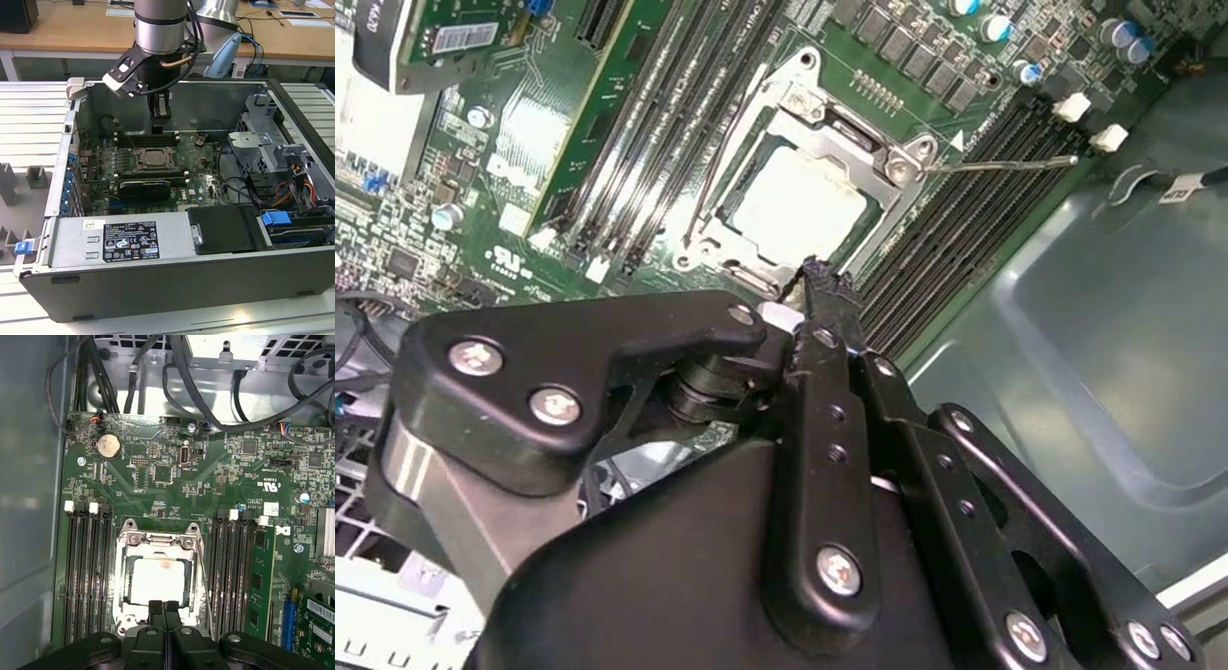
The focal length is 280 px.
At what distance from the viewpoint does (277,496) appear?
0.248m

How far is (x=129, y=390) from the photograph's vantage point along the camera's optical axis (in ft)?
0.847

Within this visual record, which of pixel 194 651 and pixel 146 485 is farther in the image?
pixel 146 485

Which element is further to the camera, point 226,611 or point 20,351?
point 226,611

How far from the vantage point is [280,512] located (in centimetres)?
24.8

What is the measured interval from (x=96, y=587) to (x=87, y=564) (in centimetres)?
2.2

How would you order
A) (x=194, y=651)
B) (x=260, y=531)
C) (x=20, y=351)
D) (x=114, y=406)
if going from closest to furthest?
1. (x=194, y=651)
2. (x=20, y=351)
3. (x=260, y=531)
4. (x=114, y=406)

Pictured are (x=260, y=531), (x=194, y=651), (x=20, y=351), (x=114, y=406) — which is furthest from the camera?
(x=114, y=406)

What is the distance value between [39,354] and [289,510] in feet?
0.760

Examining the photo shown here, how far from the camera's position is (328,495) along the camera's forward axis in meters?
0.250

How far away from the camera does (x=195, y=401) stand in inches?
7.83

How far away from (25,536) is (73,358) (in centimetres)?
17.0

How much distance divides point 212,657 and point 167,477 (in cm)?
16.9

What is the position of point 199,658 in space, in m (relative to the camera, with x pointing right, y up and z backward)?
(0.011, -0.051, -0.090)

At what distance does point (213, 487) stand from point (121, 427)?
9.6cm

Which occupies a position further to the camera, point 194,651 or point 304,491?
point 304,491

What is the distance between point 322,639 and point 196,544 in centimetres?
11.1

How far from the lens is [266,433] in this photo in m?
0.249

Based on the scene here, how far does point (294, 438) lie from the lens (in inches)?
9.84

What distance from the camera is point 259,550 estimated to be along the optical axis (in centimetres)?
22.8

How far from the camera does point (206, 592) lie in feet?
0.790

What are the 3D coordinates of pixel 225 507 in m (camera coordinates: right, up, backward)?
(0.050, -0.005, -0.246)

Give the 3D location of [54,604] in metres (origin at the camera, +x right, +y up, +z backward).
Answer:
(-0.099, -0.090, -0.235)
